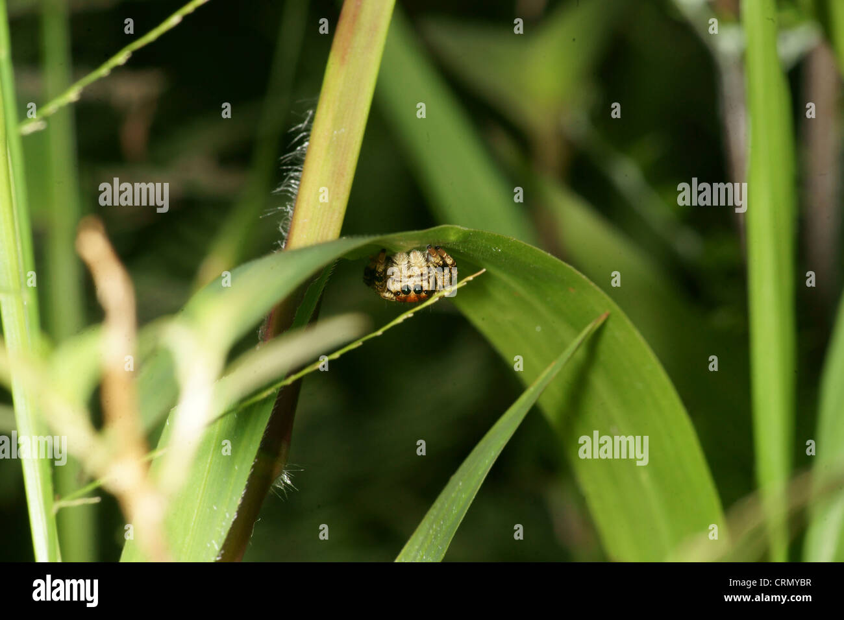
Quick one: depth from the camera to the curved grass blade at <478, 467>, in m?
0.055m
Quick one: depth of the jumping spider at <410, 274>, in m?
0.067m
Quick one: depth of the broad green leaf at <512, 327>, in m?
0.065m
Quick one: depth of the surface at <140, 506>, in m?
0.048m
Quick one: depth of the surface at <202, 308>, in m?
0.045m
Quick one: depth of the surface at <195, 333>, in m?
0.044m
